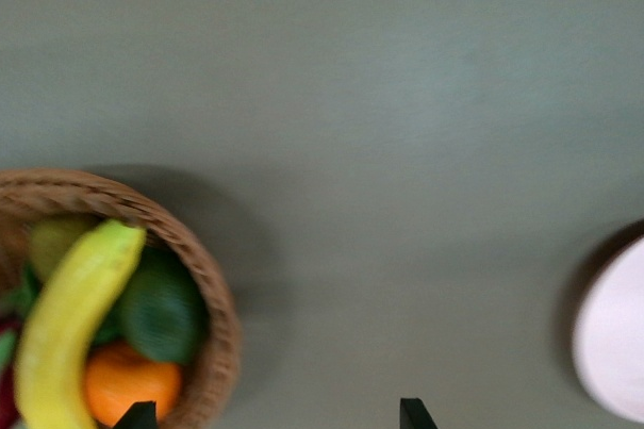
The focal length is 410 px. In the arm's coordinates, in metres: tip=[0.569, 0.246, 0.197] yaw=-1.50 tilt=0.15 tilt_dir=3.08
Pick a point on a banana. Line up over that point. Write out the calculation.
Banana: at (88, 279)
Going straight down, the gripper lands at: (295, 265)
Error right in the picture ≈ -0.131 m
Error up in the picture ≈ 0.018 m, after correcting for the viewing angle (in raw pixels, the point is below the landing spot)
Picture right, in the arm's axes = (cos(yaw), sin(yaw)) = (cos(-1.50), sin(-1.50)) = (0.071, -0.997)
Picture up, in the arm's axes = (-sin(yaw), cos(yaw)) = (0.997, 0.071)
Move = error right * picture right + error up * picture up = -0.131 * (0.071, -0.997) + 0.018 * (0.997, 0.071) = (0.009, 0.132) m
New position = tip + move = (0.569, 0.246) + (0.009, 0.132) = (0.578, 0.378) m
Length of the move = sqrt(0.009^2 + 0.132^2) = 0.132 m
Already lined up (within 0.02 m)? 0.132 >= 0.02, so no
